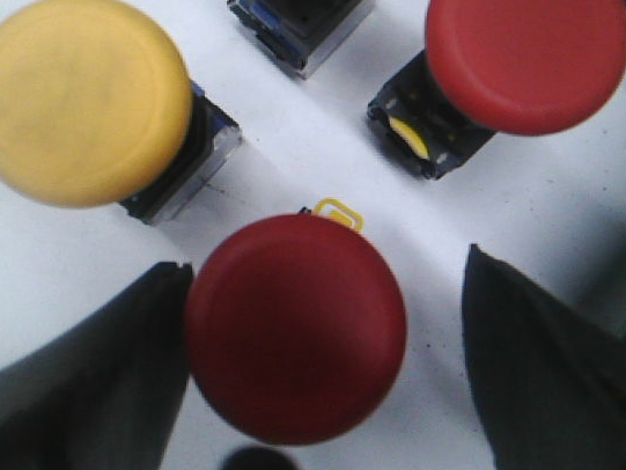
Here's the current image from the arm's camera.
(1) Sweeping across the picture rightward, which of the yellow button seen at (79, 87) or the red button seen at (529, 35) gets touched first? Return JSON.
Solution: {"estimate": "the yellow button"}
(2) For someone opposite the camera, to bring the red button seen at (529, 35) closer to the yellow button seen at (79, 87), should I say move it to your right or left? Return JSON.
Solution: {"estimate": "right"}
